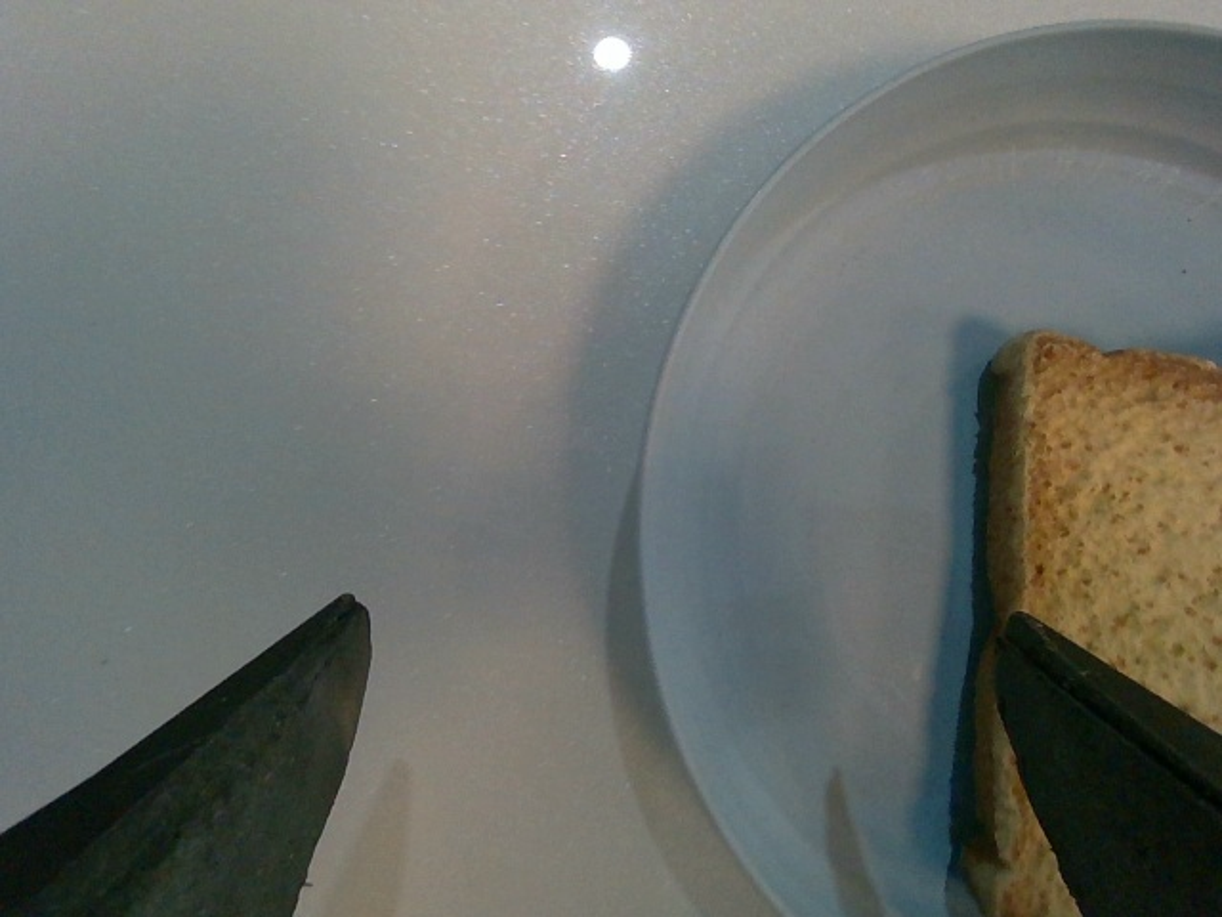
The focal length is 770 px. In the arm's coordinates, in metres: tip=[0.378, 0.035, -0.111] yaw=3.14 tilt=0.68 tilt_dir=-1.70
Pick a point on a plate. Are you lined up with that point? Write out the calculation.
Plate: pixel (821, 440)
Going straight down, the gripper lands at: (621, 613)
Offset right in the image ~ 0.039 m
Offset up in the image ~ 0.036 m
Image right, in the arm's axes = (cos(yaw), sin(yaw)) = (cos(3.14), sin(3.14)) = (-1.000, 0.002)
Image up, in the arm's axes = (-sin(yaw), cos(yaw)) = (-0.002, -1.000)
Move = offset right * image right + offset up * image up = 0.039 * (-1.000, 0.002) + 0.036 * (-0.002, -1.000) = (-0.039, -0.036) m
New position = tip + move = (0.378, 0.035) + (-0.039, -0.036) = (0.339, -0.001) m
Length of the move = sqrt((-0.039)**2 + (-0.036)**2) = 0.053 m
Lined up (within 0.02 m)? 0.053 >= 0.02, so no
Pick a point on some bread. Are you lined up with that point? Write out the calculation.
Bread: pixel (1117, 518)
Going straight down, the gripper lands at: (621, 613)
Offset right in the image ~ 0.091 m
Offset up in the image ~ 0.020 m
Image right, in the arm's axes = (cos(yaw), sin(yaw)) = (cos(3.14), sin(3.14)) = (-1.000, 0.002)
Image up, in the arm's axes = (-sin(yaw), cos(yaw)) = (-0.002, -1.000)
Move = offset right * image right + offset up * image up = 0.091 * (-1.000, 0.002) + 0.020 * (-0.002, -1.000) = (-0.091, -0.020) m
New position = tip + move = (0.378, 0.035) + (-0.091, -0.020) = (0.287, 0.015) m
Length of the move = sqrt((-0.091)**2 + (-0.020)**2) = 0.093 m
Lined up (within 0.02 m)? 0.093 >= 0.02, so no
